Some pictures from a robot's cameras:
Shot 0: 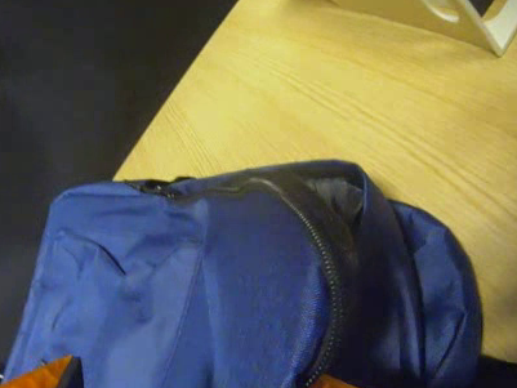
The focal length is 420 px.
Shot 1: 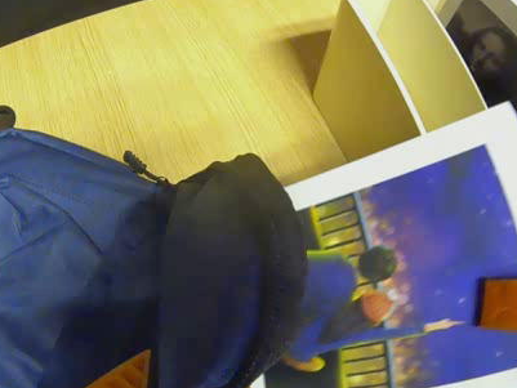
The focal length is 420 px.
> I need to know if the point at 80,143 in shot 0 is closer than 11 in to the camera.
no
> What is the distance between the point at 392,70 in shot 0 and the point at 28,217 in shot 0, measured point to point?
Around 24.6 in.
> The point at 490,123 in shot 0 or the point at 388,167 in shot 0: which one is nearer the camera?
I'd say the point at 490,123 in shot 0.
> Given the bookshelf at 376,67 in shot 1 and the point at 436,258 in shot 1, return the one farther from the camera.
That's the bookshelf at 376,67 in shot 1.
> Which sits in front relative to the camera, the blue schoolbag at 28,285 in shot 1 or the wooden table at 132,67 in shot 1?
The blue schoolbag is the nearer one.
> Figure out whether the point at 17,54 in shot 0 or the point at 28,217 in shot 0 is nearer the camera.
The point at 17,54 in shot 0 is closer.
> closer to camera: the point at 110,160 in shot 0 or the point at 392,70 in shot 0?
The point at 392,70 in shot 0, I think.
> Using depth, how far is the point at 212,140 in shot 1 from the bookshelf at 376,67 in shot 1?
Roughly 8.6 in.
